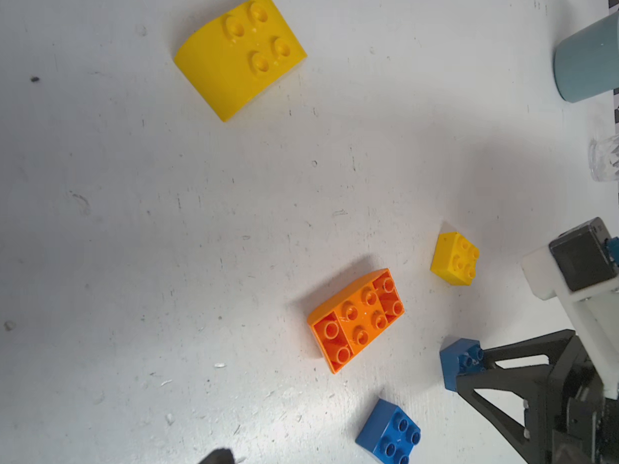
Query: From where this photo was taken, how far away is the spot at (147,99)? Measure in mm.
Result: 178
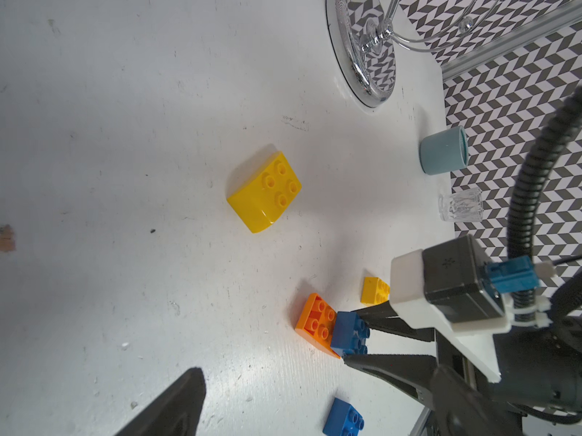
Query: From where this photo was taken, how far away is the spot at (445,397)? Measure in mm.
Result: 72
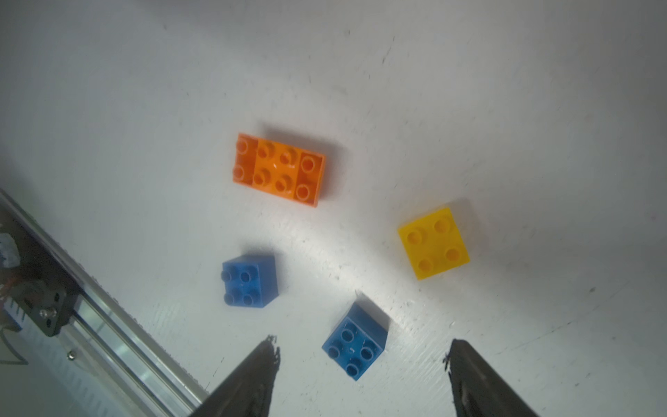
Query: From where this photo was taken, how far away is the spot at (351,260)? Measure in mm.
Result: 160
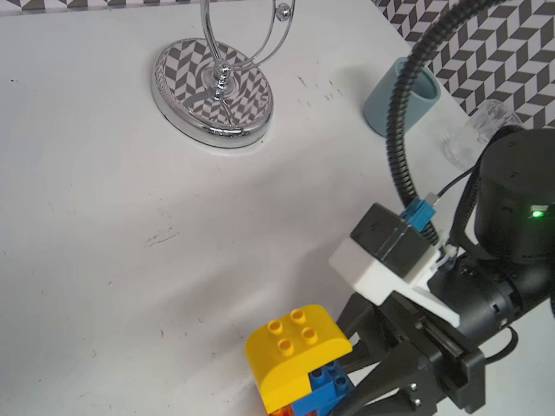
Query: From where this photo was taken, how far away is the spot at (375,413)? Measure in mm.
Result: 231
